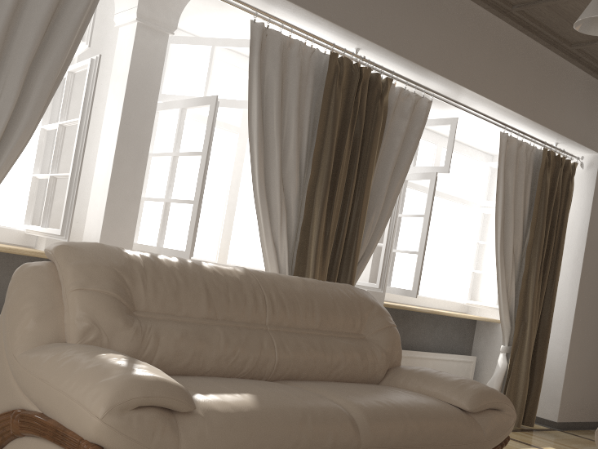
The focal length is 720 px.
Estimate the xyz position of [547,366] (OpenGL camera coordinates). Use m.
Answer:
(2.08, -1.19, -6.16)

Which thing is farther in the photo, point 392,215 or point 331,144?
point 392,215

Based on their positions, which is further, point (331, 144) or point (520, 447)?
point (520, 447)

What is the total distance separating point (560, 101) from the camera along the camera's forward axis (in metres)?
5.69

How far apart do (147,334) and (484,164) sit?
4916 mm

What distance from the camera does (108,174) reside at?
12.4ft

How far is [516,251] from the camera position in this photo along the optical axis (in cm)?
576

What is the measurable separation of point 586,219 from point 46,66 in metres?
4.64

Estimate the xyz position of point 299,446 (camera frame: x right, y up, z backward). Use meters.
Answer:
(0.00, -0.74, -2.38)

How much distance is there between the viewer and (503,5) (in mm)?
4920

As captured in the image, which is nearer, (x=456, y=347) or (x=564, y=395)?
(x=564, y=395)

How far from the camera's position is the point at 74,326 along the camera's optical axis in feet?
8.04

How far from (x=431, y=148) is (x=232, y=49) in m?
2.27

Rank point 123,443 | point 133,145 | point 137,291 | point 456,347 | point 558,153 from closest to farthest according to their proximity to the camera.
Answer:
point 123,443, point 137,291, point 133,145, point 558,153, point 456,347

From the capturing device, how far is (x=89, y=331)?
96.9 inches

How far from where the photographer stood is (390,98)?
4.66 meters

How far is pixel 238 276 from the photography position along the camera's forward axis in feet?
10.2

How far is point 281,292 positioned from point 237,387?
2.45 ft

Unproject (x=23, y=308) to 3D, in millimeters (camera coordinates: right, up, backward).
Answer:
(-976, -298, -2503)

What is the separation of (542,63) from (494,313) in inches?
90.0

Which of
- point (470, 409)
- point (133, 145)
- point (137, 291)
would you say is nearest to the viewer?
point (137, 291)

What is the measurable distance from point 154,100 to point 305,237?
114 centimetres

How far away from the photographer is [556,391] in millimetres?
6060
